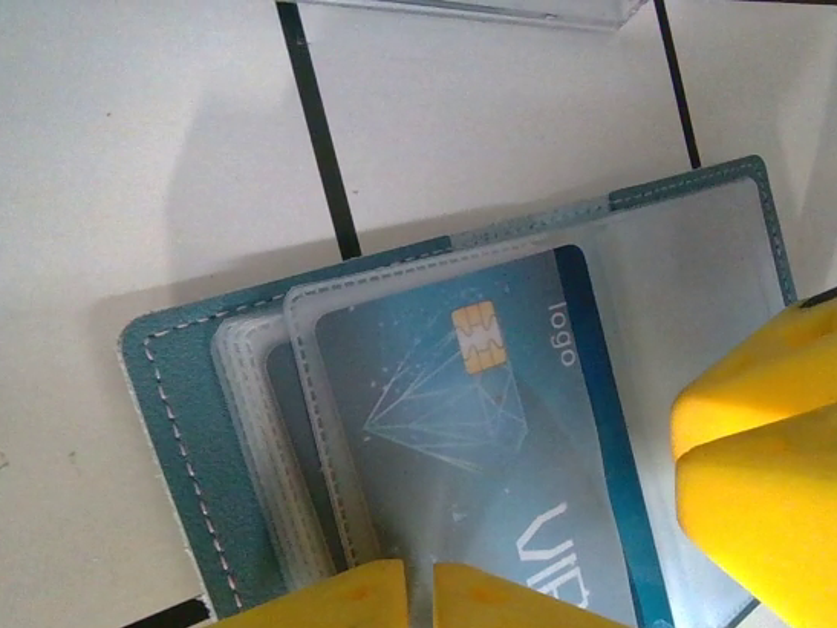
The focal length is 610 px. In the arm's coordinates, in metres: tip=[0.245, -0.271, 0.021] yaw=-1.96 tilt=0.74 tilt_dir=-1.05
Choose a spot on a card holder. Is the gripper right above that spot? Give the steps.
Card holder: at (182, 437)
Spot straight below the gripper: (378, 574)
Gap right in the image: about -0.034 m
Gap up in the image: about 0.024 m
Image right, in the arm's axes = (cos(yaw), sin(yaw)) = (cos(-1.96), sin(-1.96)) = (-0.379, -0.925)
Image up, in the arm's axes = (-sin(yaw), cos(yaw)) = (0.925, -0.379)
Move = gap right * image right + gap up * image up = -0.034 * (-0.379, -0.925) + 0.024 * (0.925, -0.379) = (0.035, 0.022) m
Target = tip + move = (0.245, -0.271) + (0.035, 0.022) = (0.280, -0.249) m
Distance to move = sqrt(0.035^2 + 0.022^2) = 0.041 m
Lined up (within 0.02 m)? 0.041 >= 0.02, so no
